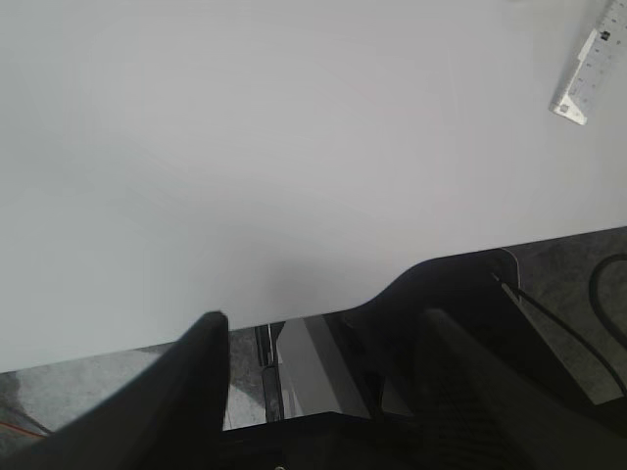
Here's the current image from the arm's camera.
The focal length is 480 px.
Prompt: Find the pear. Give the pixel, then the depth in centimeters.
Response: I can't find the pear in this picture.

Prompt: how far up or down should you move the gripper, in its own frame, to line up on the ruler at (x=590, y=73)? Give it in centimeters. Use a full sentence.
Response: Relative to where the jaws point in the wrist view, the ruler at (x=590, y=73) is 4.7 centimeters up.

